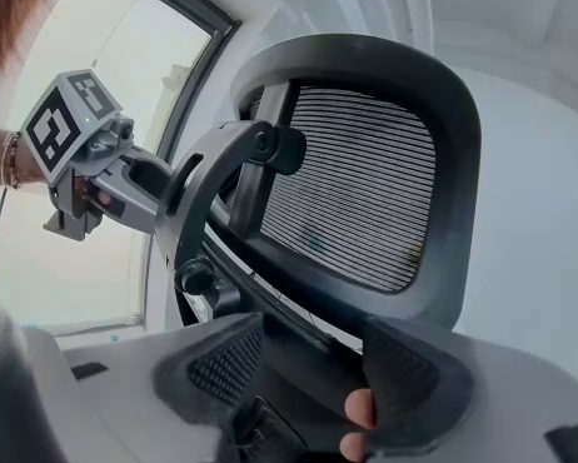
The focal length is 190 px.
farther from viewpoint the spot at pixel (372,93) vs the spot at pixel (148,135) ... spot at pixel (148,135)
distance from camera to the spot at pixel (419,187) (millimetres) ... 94
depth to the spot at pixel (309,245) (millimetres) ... 116
